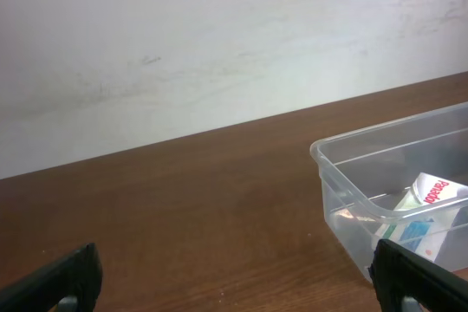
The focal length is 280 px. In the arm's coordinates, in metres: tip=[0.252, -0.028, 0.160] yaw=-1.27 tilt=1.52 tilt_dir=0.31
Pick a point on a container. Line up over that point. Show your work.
Container: pixel (352, 199)
Spot straight below the gripper: below the image
Error right in the image ~ 0.082 m
Error up in the image ~ 0.118 m
Image right, in the arm's axes = (cos(yaw), sin(yaw)) = (cos(-1.27), sin(-1.27)) = (0.296, -0.955)
Image up, in the arm's axes = (-sin(yaw), cos(yaw)) = (0.955, 0.296)
Move = error right * image right + error up * image up = 0.082 * (0.296, -0.955) + 0.118 * (0.955, 0.296) = (0.137, -0.043) m
New position = tip + move = (0.252, -0.028) + (0.137, -0.043) = (0.389, -0.071) m
Distance to move = sqrt(0.137**2 + (-0.043)**2) = 0.144 m
Lined up before moving (within 0.02 m)? 0.144 >= 0.02, so no
